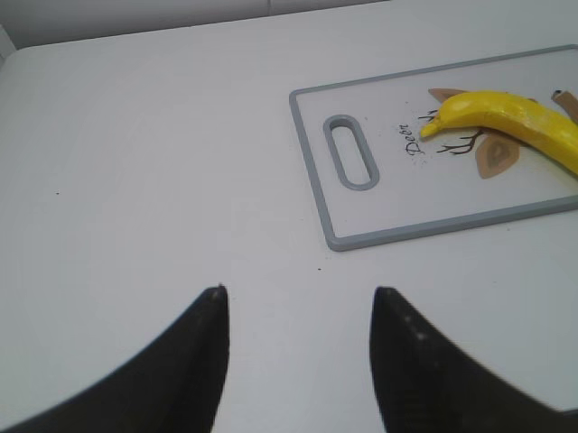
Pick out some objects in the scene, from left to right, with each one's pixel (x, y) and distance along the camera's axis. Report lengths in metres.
- white cutting board: [421, 189], 0.417 m
- yellow banana: [554, 134], 0.414 m

